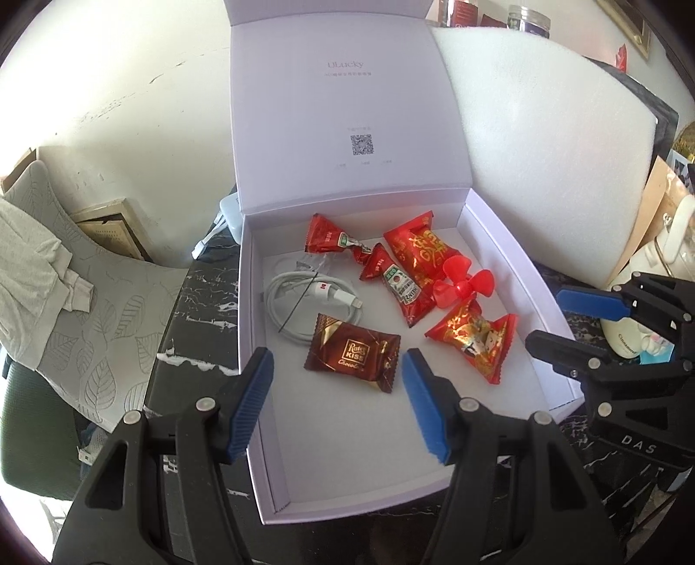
1. I want to know how far the red plastic propeller near <463, 282> is from the big white foam block near <543, 152>.
15.9 cm
2. What's the spatial distance between the surface at <335, 206> and the open white gift box near <513, 243>?
15.9 cm
3. Need depth of the open white gift box near <513, 243> from the camera.
19.2 cm
4. Looking at this photo, what's the depth of the brown chocolate packet near <351, 357>?
17.7 cm
5. what depth is the red plastic propeller near <463, 282> at
20.0 cm
6. Find the distance between the surface at <341, 208> and the camera.
22.8 cm
